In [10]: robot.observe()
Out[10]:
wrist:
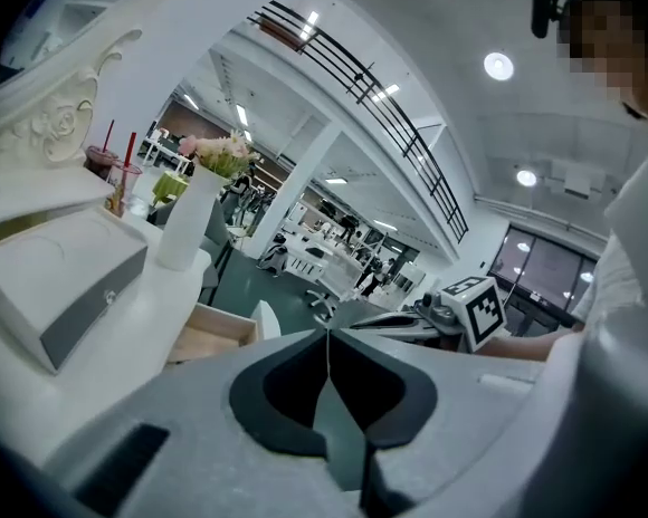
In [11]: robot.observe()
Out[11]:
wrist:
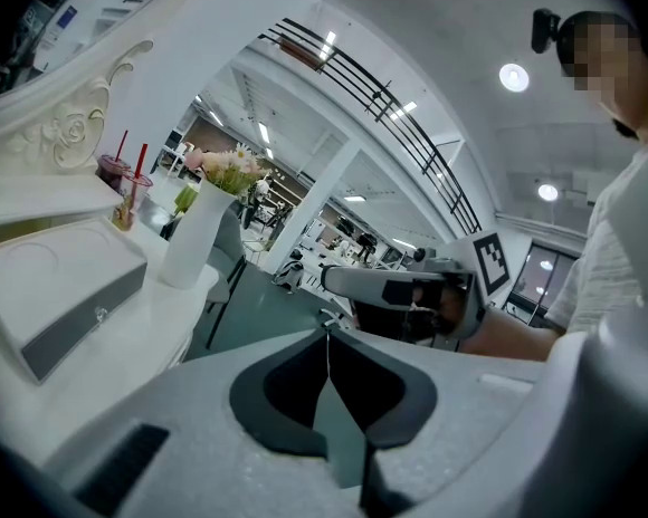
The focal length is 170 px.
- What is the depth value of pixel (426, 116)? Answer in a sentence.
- Pixel (426, 116) sits 289 cm from the camera.
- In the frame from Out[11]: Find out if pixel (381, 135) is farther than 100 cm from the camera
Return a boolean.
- True
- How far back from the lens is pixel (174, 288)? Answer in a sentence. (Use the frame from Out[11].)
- In camera coordinates, pixel (174, 288) has a depth of 30 cm.
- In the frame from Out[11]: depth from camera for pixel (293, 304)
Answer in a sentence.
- From where the picture was taken, pixel (293, 304) is about 226 cm away.
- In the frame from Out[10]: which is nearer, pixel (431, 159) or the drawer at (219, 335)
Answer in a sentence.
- Looking at pixel (431, 159) and the drawer at (219, 335), the camera sits closer to the drawer at (219, 335).
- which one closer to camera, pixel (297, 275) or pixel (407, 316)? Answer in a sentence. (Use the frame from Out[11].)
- From the camera's viewpoint, the closer of pixel (297, 275) and pixel (407, 316) is pixel (407, 316).
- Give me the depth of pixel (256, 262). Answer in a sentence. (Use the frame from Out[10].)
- Pixel (256, 262) has a depth from the camera of 251 cm.
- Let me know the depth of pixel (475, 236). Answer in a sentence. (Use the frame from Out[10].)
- The estimated depth of pixel (475, 236) from the camera is 430 cm.
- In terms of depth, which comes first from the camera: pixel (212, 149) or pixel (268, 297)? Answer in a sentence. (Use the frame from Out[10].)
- Out of pixel (212, 149) and pixel (268, 297), closest to the camera is pixel (212, 149).
